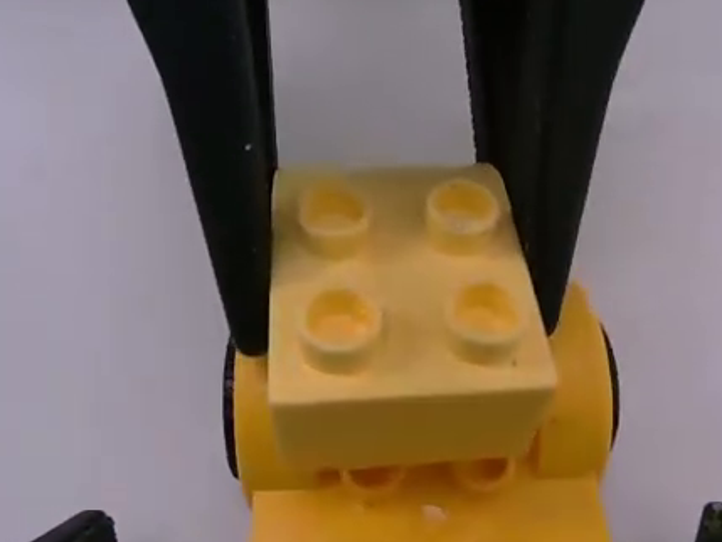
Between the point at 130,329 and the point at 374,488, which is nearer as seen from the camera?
the point at 374,488

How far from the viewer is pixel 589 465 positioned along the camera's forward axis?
0.09 metres

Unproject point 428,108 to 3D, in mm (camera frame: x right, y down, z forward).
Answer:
(18, -43, 179)

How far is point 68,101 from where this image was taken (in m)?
0.18

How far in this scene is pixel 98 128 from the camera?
0.578 ft

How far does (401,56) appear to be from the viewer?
193 millimetres

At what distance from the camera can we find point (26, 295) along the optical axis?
144 mm

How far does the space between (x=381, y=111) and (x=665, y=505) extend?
11.7cm

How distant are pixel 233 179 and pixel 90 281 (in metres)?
0.08

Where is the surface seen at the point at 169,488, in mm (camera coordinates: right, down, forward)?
(-34, 39, 117)

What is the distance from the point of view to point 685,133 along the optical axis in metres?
0.17

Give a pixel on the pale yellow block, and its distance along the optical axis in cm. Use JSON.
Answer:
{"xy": [413, 286], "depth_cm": 8.1}

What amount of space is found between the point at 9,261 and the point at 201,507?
0.07m

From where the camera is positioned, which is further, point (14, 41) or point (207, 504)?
point (14, 41)

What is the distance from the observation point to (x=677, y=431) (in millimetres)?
120

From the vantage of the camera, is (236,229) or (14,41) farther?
(14,41)

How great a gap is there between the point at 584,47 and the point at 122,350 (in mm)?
104

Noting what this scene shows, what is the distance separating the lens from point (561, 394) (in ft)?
0.30
